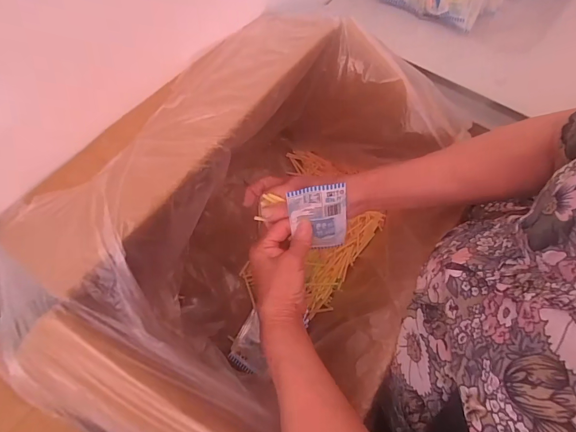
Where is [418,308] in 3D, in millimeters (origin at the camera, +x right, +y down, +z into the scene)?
(124, 88, 317)

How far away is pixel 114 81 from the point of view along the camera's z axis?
548 millimetres

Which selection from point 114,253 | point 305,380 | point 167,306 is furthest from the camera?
point 167,306

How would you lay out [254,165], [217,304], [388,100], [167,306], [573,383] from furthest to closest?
[254,165] → [217,304] → [388,100] → [167,306] → [573,383]

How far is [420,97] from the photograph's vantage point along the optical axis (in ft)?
1.344

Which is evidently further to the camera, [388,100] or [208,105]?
[388,100]

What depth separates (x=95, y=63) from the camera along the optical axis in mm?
510

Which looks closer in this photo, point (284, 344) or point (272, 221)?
point (284, 344)

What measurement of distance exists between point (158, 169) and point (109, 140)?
8.6 cm

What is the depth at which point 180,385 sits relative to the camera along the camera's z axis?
28.0cm

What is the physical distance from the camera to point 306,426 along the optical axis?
0.275 m

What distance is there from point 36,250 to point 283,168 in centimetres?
38.6

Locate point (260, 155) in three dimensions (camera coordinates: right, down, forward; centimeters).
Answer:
(-4.3, -10.1, 58.3)

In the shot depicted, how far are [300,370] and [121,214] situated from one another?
0.646 feet

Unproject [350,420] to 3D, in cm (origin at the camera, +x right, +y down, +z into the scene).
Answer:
(5.2, 16.9, 28.2)

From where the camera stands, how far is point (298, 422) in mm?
278

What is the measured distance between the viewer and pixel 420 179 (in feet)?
1.208

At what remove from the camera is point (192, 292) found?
0.510 meters

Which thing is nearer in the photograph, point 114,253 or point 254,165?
point 114,253

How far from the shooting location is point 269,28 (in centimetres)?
42.1

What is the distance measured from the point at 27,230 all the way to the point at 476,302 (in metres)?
0.359

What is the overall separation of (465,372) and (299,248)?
0.201m

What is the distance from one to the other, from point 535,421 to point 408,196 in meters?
0.242
